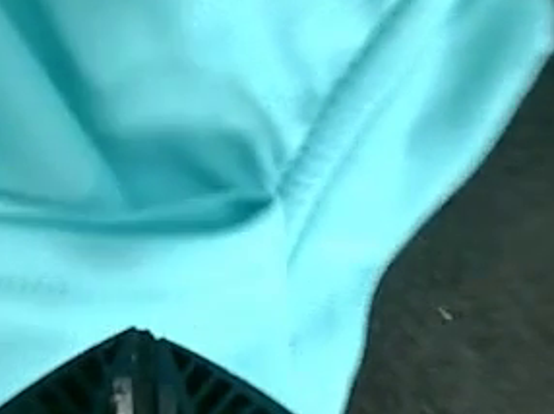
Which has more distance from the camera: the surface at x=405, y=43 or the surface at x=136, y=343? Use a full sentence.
In terms of distance to the camera, between the surface at x=136, y=343 and the surface at x=405, y=43 the larger belongs to the surface at x=405, y=43.
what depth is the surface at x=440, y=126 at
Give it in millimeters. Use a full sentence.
From the lens, the surface at x=440, y=126 is about 159 mm away.
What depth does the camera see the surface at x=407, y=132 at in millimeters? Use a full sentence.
The surface at x=407, y=132 is at a depth of 160 mm.
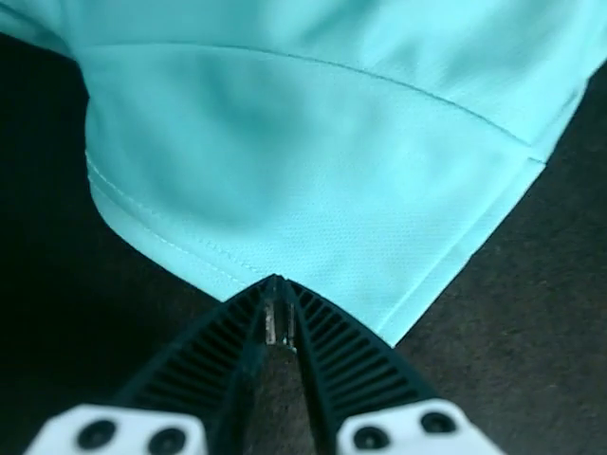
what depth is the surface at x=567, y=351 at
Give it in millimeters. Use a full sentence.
From the lens, the surface at x=567, y=351 is about 182 mm away.
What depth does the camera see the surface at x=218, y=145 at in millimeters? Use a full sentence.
The surface at x=218, y=145 is at a depth of 144 mm.
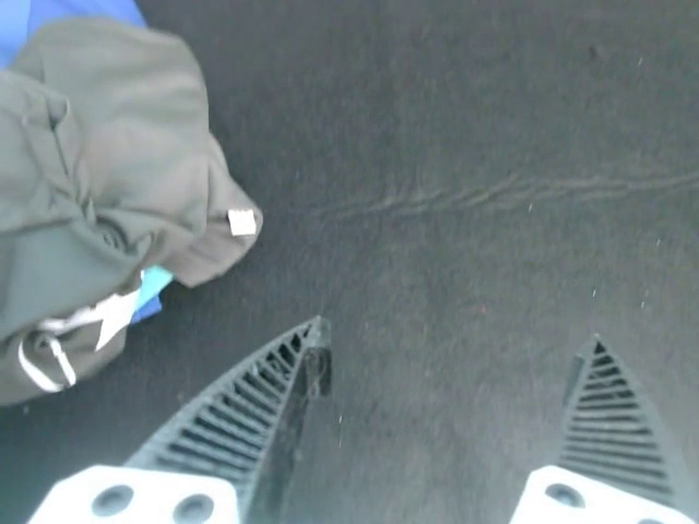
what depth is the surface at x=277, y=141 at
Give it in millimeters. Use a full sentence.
From the lens, the surface at x=277, y=141 is about 312 mm away.
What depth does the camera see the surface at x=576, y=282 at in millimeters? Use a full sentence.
The surface at x=576, y=282 is at a depth of 307 mm.
